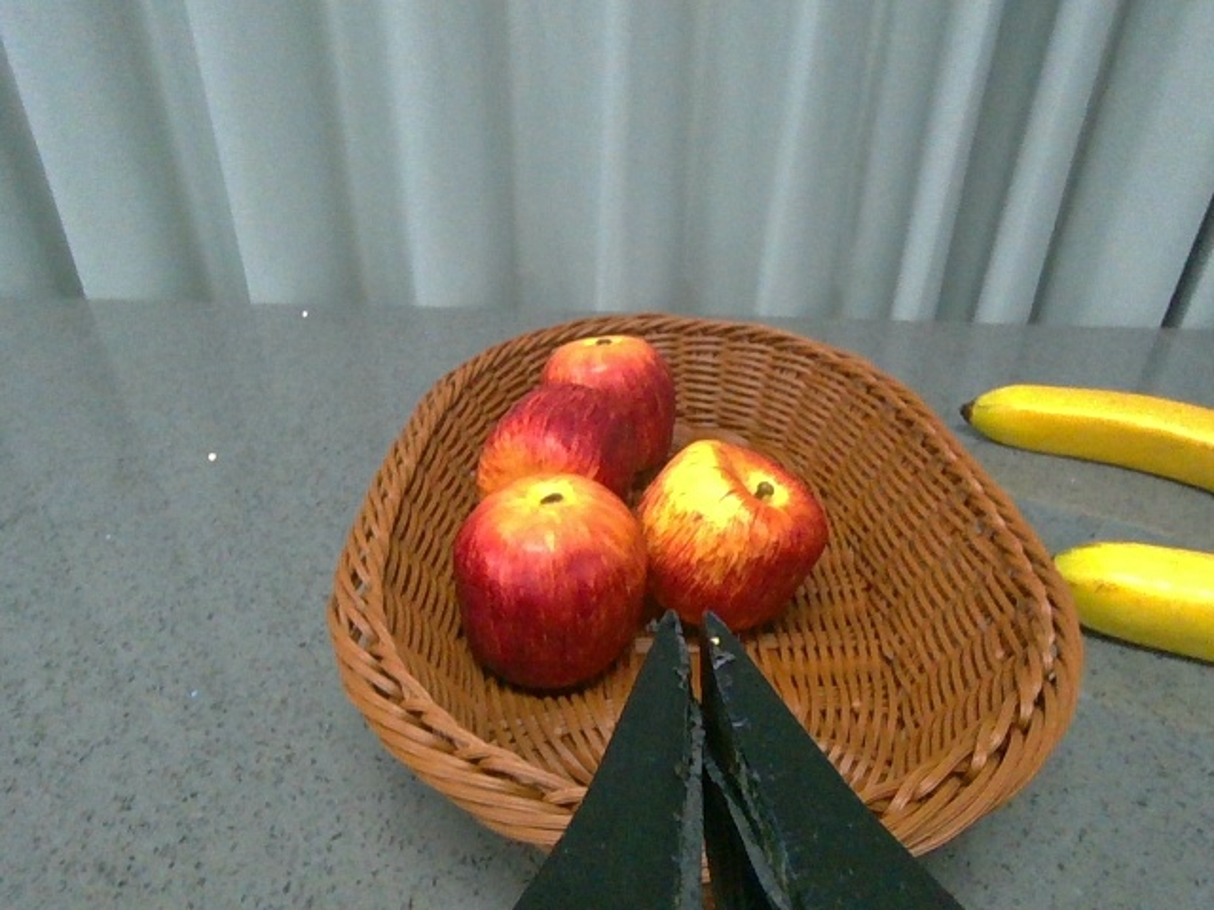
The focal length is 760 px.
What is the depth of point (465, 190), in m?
0.620
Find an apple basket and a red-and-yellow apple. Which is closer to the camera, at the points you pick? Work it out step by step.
Apple basket: pixel (924, 653), depth ~ 26.6 cm
Red-and-yellow apple: pixel (551, 550), depth ~ 23.8 cm
Depths: 23.8 < 26.6
Closer to the camera: red-and-yellow apple
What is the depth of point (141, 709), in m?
0.267
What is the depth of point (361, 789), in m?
0.240
